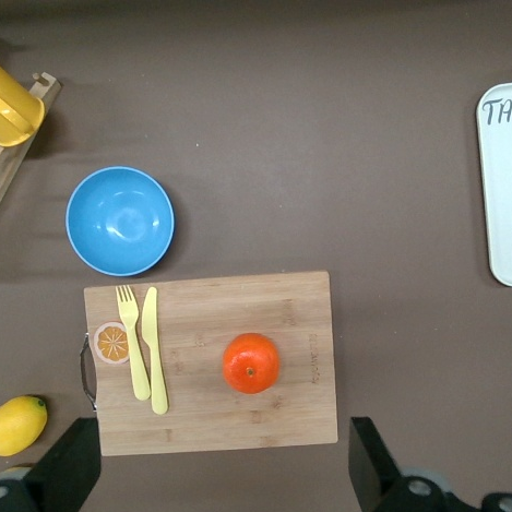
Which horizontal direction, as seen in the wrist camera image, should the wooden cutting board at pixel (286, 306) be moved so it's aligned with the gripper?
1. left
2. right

1

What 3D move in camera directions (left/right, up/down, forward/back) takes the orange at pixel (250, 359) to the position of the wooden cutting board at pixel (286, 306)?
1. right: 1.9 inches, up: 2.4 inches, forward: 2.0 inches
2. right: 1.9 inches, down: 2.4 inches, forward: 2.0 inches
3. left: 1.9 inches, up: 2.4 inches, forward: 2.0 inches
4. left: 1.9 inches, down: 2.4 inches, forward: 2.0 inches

1

